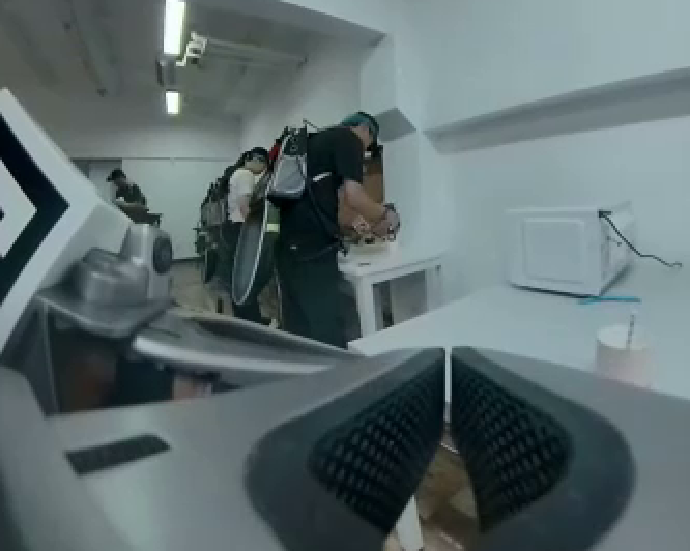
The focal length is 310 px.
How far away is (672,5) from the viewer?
0.417m

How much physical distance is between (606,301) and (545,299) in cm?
16.6

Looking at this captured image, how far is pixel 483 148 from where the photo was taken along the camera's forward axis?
4.933ft

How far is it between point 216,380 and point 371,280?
133.4 cm

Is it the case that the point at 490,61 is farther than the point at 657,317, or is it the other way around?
the point at 490,61

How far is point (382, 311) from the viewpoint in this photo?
2.402 meters

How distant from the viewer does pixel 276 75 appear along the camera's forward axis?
13.497 ft

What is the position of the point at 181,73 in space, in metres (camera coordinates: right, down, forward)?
(-2.571, -2.704, 3.953)

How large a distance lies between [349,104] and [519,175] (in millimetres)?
1767

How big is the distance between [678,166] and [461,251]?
126.0 centimetres

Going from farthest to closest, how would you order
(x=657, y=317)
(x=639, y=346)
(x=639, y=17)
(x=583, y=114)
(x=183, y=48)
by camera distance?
(x=183, y=48), (x=583, y=114), (x=639, y=17), (x=657, y=317), (x=639, y=346)

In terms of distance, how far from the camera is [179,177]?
5.777 m

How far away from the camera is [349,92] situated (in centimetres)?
249.2

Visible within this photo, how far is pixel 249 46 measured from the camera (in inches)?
118.60

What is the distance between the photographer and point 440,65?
4.802 ft

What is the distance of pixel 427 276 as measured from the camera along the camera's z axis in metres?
1.826

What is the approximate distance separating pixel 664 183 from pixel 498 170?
2.764ft

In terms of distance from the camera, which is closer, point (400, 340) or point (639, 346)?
point (639, 346)

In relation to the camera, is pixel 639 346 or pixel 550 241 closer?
pixel 639 346

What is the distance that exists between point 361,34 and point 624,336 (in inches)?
81.64

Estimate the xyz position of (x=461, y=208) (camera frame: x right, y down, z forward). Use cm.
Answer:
(68.0, -38.7, 174.0)

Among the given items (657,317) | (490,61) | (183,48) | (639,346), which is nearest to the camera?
(639,346)

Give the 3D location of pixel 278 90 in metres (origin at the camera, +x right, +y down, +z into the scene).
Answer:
(-1.079, -2.548, 4.065)
